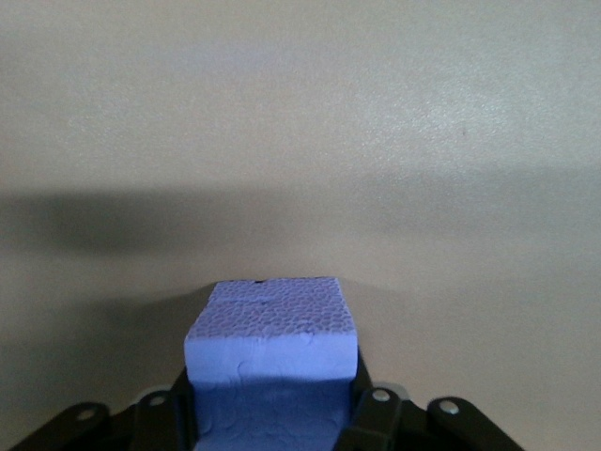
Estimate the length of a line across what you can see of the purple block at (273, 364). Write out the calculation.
Actual span ≈ 5.7 cm
Opposite edges: (186, 364), (356, 364)
Apparent span = 356 − 186 = 170 px
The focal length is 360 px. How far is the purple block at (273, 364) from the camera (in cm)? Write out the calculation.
Depth = focal length × actual span ÷ apparent span = 360 × 5.7 ÷ 170 = 12.1 cm
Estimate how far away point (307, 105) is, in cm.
16.3
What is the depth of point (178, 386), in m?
0.122
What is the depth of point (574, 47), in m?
0.162
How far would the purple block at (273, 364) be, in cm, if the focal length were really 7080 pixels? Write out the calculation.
Depth = focal length × actual span ÷ apparent span = 7080 × 5.7 ÷ 170 = 237.4 cm
